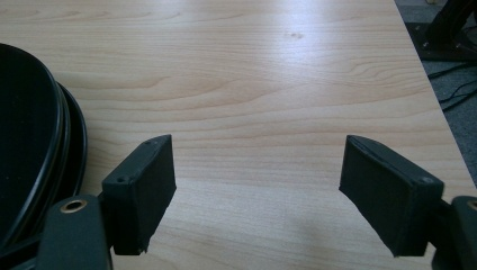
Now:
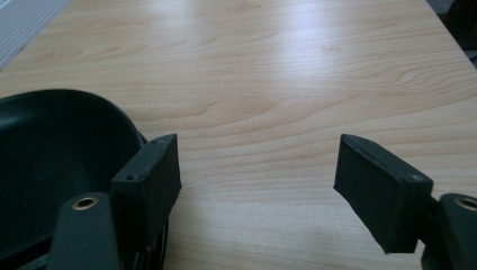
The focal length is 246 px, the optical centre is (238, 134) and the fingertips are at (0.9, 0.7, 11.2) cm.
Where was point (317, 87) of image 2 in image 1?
[271, 70]
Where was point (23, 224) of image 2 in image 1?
out of view
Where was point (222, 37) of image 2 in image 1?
[187, 13]
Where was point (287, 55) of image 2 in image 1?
[248, 37]
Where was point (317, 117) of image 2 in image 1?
[264, 100]
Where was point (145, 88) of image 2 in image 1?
[98, 56]
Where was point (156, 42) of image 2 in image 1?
[120, 11]
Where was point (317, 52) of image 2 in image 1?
[279, 37]
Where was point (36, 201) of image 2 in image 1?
out of view
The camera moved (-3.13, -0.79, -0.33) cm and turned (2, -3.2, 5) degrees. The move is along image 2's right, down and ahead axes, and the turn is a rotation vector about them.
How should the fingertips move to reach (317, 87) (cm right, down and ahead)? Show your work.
In image 1: (271, 70)
Lens distortion: small
With the camera's turn undone = (271, 70) rotated by (-2, 3.2, -5) degrees = (279, 75)
Shift in x = 279 - 317 = -38 px
Pixels from centre = 279 - 238 = 41 px
Depth = (focal length * move right - pixels from centre * move ahead) / shift = (246 * (-3.13) - 41 * (-0.33)) / (-38) = (-769.98 - (-13.53)) / (-38) = -756.45 / (-38) = 19.9 cm
Right of the camera = (x - centre x) * depth / focal length = (317 - 238) * 19.9 / 246 = 6.4 cm
Down from the camera = (y - centre y) * depth / focal length = (87 - 134) * 19.9 / 246 = -3.8 cm
From the fingertips = (right, down, depth) - fingertips = (6.4, -3.8, 19.9) - (0.9, 0.7, 11.2) = (5.5, -4.5, 8.7) cm
Would closing now pinch that exact spot? no
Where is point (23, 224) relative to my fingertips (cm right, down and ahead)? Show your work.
In image 1: out of view, so can't triangulate
Depth by eye ≈ 15.0 cm
Right of the camera ≈ -13.3 cm
Down from the camera ≈ 5.5 cm
From the fingertips = (right, down, depth) - fingertips = (-13.3, 5.5, 15.0) - (0.9, 0.7, 11.2) = (-14.2, 4.8, 3.8) cm
Would closing now pinch that exact spot? no
